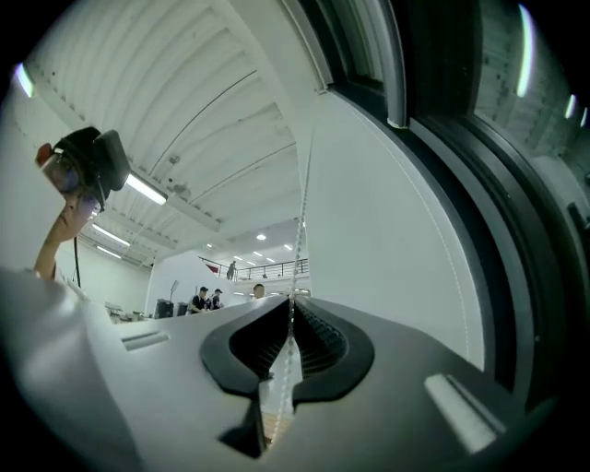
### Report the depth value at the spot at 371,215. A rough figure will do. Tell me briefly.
Somewhere near 0.2 meters.

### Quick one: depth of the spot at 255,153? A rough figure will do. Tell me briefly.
Close to 1.2 meters.

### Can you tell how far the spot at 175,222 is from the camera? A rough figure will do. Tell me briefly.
About 2.1 meters from the camera.

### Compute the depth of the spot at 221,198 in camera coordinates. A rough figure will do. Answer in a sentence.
I'd estimate 1.7 meters.

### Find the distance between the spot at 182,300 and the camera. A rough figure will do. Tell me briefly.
Roughly 3.3 meters.

